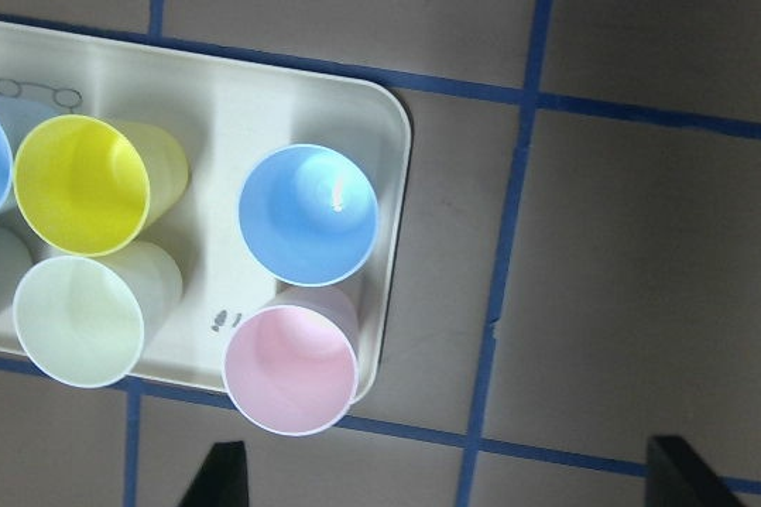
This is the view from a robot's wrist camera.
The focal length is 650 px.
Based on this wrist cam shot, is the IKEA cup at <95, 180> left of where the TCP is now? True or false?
true
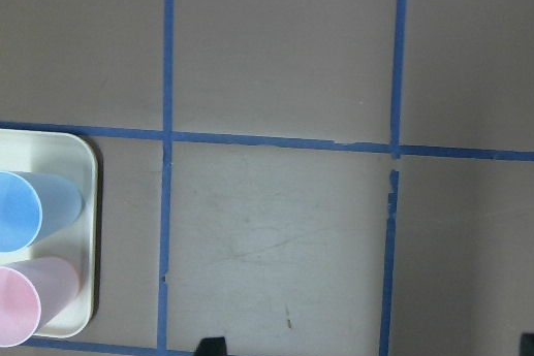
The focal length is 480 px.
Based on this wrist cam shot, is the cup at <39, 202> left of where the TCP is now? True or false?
true
